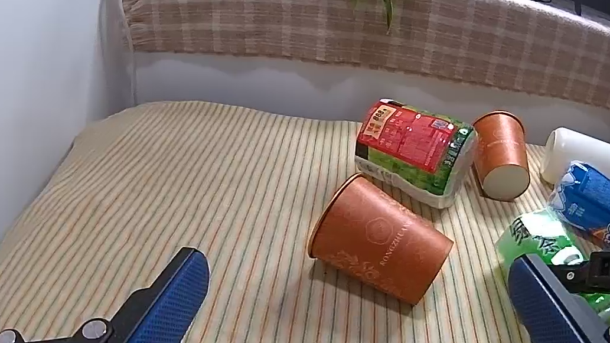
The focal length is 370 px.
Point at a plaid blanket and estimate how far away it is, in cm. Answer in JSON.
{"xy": [217, 5], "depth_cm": 42.9}
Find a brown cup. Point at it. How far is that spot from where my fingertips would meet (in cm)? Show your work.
Where the fingertips would meet: pixel (353, 246), depth ≈ 13.1 cm
Brown cup: pixel (364, 231), depth ≈ 22.7 cm
Ahead = object depth − fingertip depth = 22.7 − 13.1 = 9.6 cm
Right of the fingertips ≈ 0.7 cm
Down from the fingertips ≈ 1.6 cm
Straight-line distance = √(ahead² + right² + down²) = √(9.6² + 0.7² + 1.6²) = 9.8 cm
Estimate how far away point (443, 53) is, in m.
0.468
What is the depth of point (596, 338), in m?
0.061
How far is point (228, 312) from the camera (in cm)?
21.6
